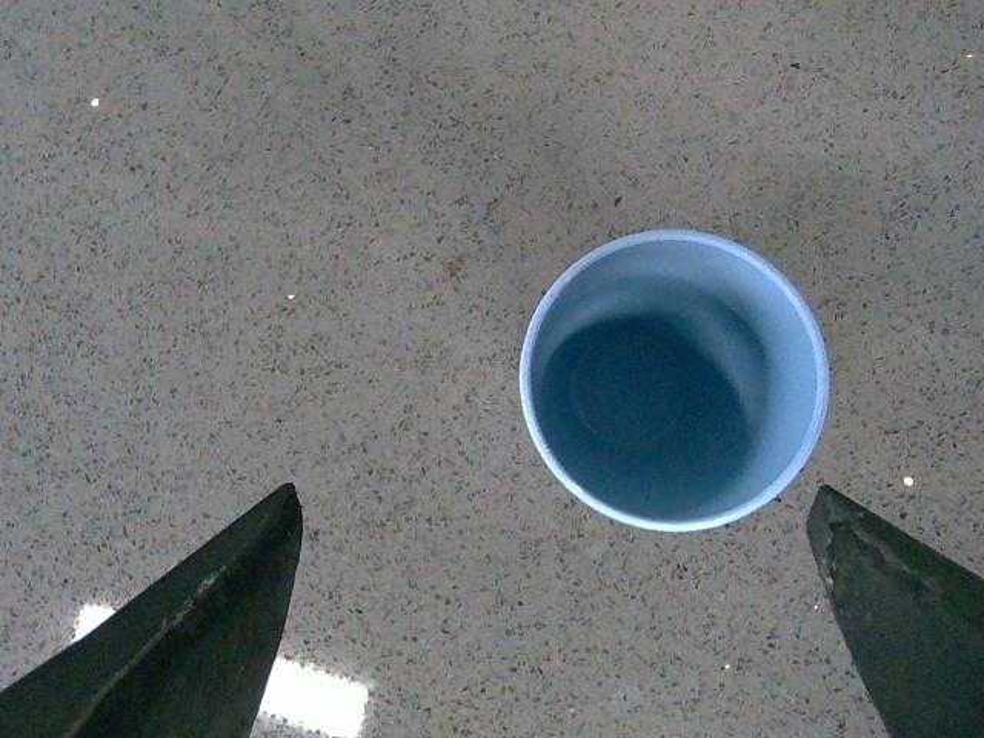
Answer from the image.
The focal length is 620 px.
### Planning a pinch grasp on the blue cup at (674, 383): how wide is it? Answer in a sentence.
The true width of the blue cup at (674, 383) is 8.0 centimeters.

### Can you tell how far the blue cup at (674, 383) is from the camera? Answer in a sentence.
The blue cup at (674, 383) sits 25.6 centimeters from the camera.

